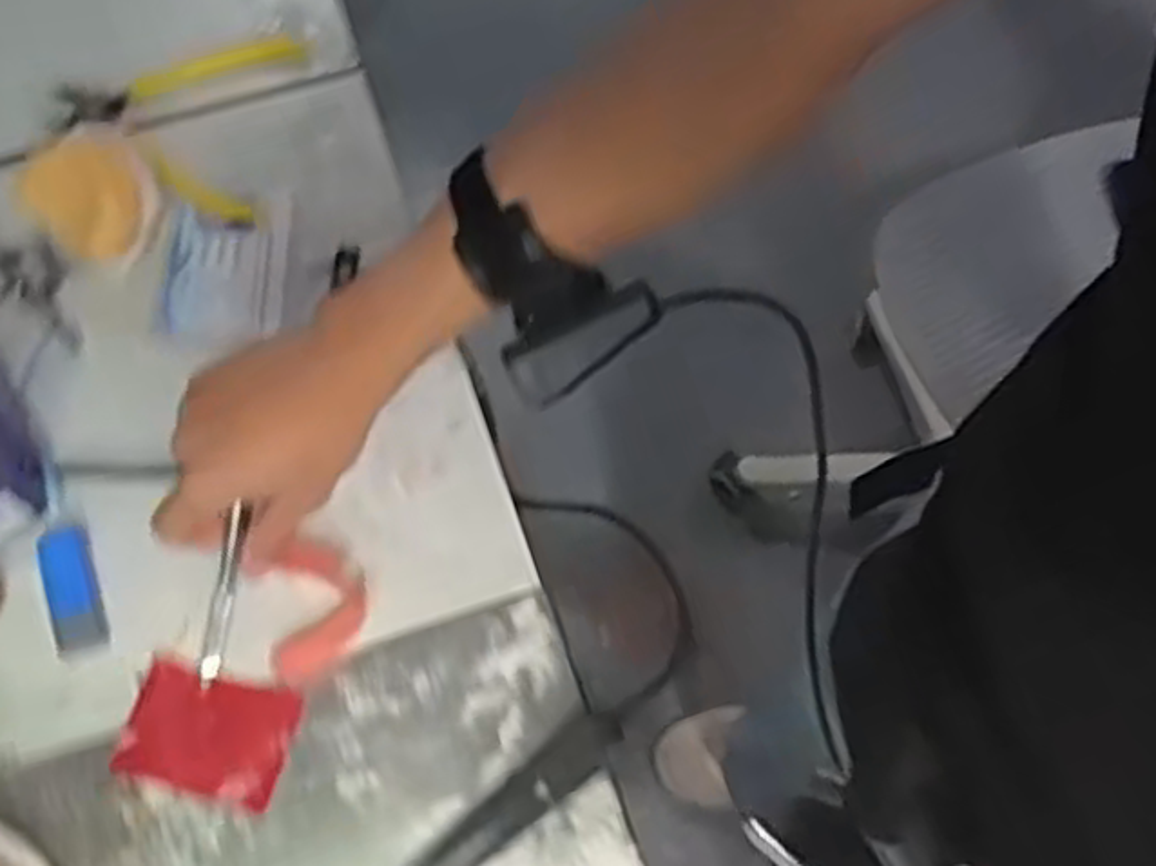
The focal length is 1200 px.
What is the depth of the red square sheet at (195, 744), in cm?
57.2
